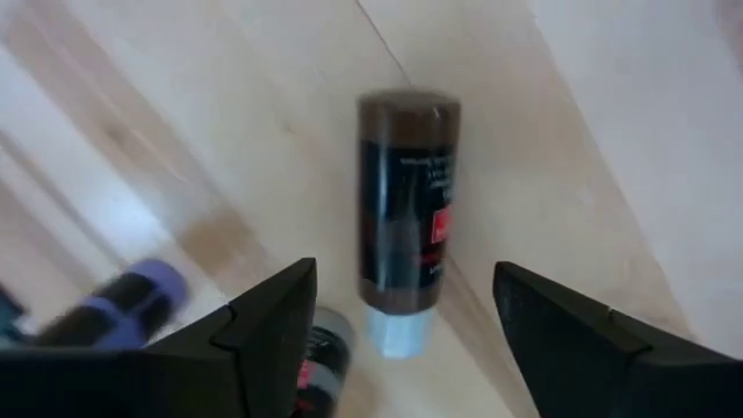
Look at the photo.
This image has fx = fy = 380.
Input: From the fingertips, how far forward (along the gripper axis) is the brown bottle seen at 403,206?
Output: Roughly 0.016 m.
